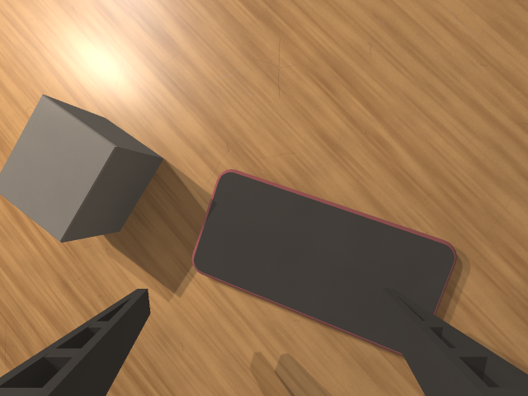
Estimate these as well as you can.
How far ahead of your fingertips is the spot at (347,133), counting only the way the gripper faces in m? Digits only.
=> 0.053
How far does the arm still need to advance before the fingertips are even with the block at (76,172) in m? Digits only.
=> 0.025
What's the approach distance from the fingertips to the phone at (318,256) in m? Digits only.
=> 0.032
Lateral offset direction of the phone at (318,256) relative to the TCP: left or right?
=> right
